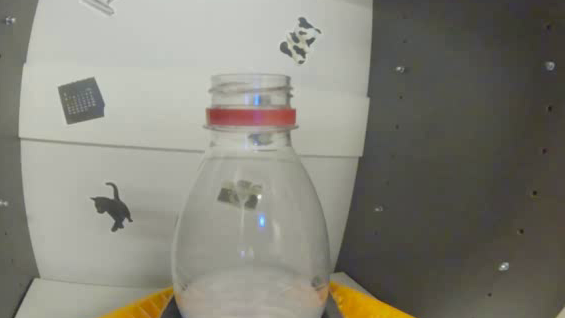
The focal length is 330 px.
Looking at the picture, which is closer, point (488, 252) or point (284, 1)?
point (488, 252)

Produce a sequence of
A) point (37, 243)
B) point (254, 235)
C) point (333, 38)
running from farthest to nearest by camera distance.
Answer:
1. point (333, 38)
2. point (37, 243)
3. point (254, 235)

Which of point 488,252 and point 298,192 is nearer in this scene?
point 298,192

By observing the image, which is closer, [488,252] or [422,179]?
[488,252]

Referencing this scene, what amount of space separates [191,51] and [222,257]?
10.22 inches

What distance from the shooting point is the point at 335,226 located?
1.332ft

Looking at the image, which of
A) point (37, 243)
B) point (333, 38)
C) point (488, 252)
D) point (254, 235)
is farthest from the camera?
point (333, 38)

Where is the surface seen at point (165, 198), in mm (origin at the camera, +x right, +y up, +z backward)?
(-121, -49, -316)

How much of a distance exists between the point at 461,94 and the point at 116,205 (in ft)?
1.159

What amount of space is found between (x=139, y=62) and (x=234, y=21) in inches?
4.37

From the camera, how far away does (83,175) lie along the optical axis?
10.72 inches

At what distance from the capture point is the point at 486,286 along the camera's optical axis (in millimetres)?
208

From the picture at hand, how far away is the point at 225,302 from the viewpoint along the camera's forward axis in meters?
0.102

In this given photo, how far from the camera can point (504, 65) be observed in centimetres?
20.2

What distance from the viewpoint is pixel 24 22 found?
0.192 meters

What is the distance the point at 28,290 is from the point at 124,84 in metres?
0.273

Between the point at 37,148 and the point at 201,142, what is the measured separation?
171 mm

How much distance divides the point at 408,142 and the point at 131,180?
287mm

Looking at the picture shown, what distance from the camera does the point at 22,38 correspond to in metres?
0.197

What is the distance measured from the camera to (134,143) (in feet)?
0.949

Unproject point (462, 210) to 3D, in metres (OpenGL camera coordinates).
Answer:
(0.158, -0.055, -0.246)

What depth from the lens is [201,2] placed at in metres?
0.285

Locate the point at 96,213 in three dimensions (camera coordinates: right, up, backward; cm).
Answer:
(-18.9, -6.9, -28.6)
